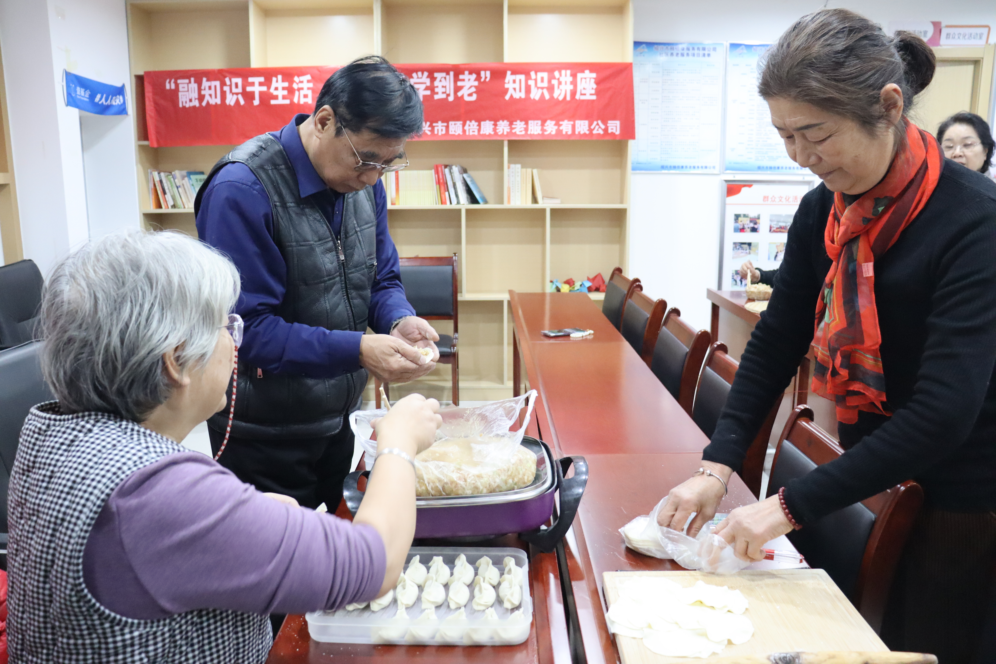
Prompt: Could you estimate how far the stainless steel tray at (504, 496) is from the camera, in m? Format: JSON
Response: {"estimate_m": 1.487}

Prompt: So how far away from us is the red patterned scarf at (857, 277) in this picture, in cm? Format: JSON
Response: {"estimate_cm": 157.7}

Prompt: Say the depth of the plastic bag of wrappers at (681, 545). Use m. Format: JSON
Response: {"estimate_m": 1.512}

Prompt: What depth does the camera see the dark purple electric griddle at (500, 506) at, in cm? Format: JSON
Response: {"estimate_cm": 149.4}

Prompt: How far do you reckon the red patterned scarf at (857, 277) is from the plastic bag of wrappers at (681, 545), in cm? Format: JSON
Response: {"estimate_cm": 54.2}

